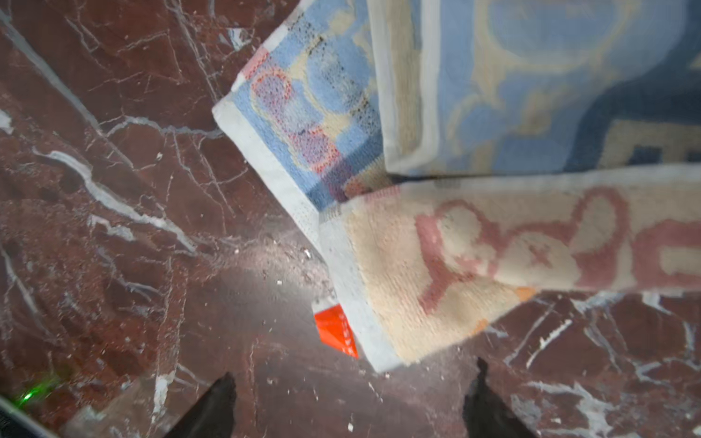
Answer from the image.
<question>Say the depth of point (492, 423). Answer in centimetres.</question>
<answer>about 7.6 cm</answer>
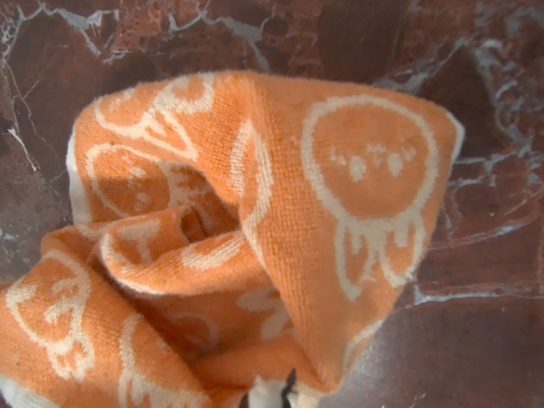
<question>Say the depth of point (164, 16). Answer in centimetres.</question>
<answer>about 15.6 cm</answer>
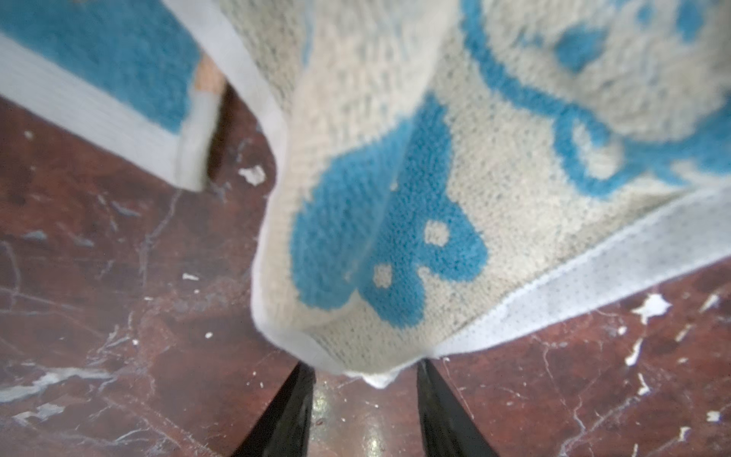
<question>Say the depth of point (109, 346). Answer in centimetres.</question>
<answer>about 10.0 cm</answer>
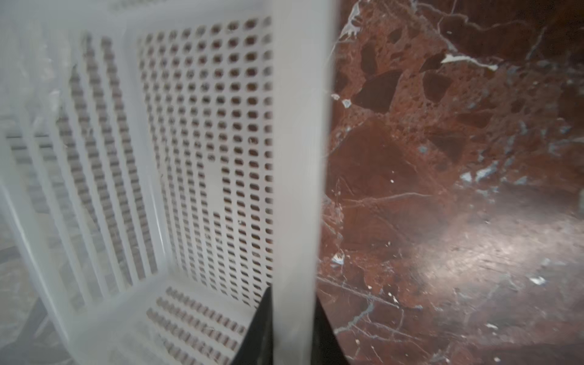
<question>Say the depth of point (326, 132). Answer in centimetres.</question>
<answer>about 15.9 cm</answer>
